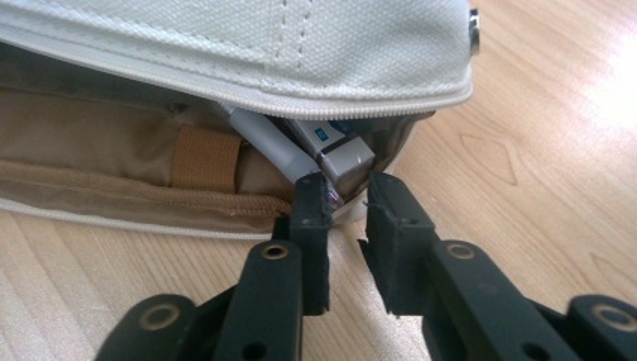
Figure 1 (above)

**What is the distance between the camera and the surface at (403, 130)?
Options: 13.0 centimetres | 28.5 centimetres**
13.0 centimetres

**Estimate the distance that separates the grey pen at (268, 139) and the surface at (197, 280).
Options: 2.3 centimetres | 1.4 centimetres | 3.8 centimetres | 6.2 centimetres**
6.2 centimetres

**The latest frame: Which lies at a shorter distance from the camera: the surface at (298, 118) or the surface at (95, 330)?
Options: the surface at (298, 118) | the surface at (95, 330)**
the surface at (298, 118)

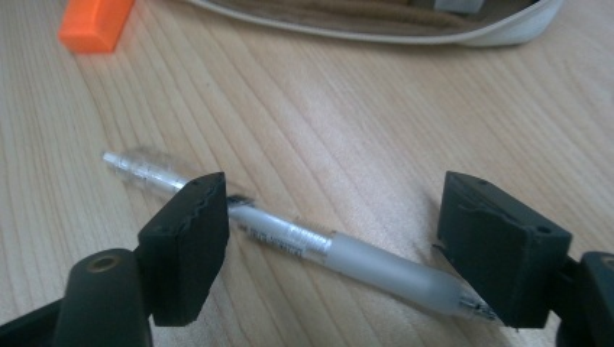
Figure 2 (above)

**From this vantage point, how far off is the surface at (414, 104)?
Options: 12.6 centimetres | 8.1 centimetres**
12.6 centimetres

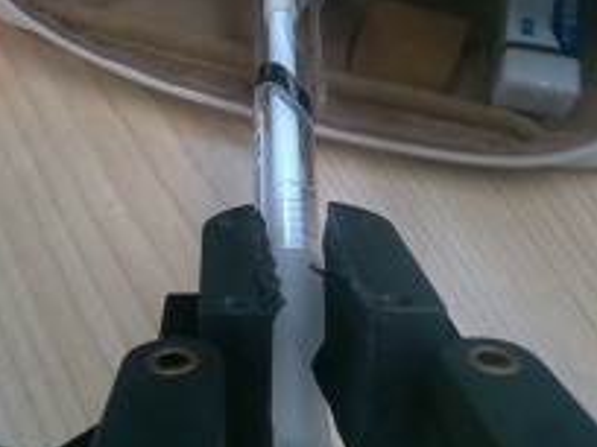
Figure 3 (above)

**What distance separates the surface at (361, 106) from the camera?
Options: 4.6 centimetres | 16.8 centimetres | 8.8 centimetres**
16.8 centimetres

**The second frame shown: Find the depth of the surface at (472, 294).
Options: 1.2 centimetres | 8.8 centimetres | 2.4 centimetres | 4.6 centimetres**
8.8 centimetres

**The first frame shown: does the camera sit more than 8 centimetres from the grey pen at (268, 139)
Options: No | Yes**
Yes

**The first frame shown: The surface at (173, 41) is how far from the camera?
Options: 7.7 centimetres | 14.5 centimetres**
7.7 centimetres

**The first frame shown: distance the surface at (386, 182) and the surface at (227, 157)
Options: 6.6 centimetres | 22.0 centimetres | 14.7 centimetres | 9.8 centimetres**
6.6 centimetres

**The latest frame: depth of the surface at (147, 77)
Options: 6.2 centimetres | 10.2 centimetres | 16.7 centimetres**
16.7 centimetres

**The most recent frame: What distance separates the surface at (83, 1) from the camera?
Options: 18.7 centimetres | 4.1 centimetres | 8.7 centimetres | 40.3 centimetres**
18.7 centimetres

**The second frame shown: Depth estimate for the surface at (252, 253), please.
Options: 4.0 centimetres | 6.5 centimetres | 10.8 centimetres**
10.8 centimetres

